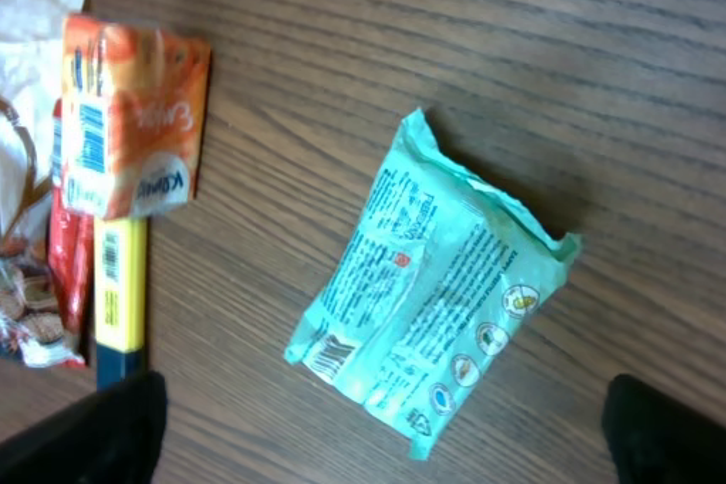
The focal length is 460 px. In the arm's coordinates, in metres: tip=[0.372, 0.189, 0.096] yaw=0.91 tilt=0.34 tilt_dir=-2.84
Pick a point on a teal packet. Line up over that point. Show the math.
Teal packet: pixel (426, 321)
Going straight down, the gripper lands at: (447, 276)
Offset right in the image: about -0.007 m
Offset up in the image: about -0.020 m
Image right, in the arm's axes = (cos(yaw), sin(yaw)) = (cos(0.91), sin(0.91)) = (0.614, 0.790)
Image up, in the arm's axes = (-sin(yaw), cos(yaw)) = (-0.790, 0.614)
Move = offset right * image right + offset up * image up = -0.007 * (0.614, 0.790) + (-0.020) * (-0.790, 0.614) = (0.012, -0.018) m
New position = tip + move = (0.372, 0.189) + (0.012, -0.018) = (0.384, 0.171) m
Length of the move = sqrt(0.012^2 + (-0.018)^2) = 0.022 m
Lined up before moving (within 0.02 m)? 0.022 >= 0.02, so no
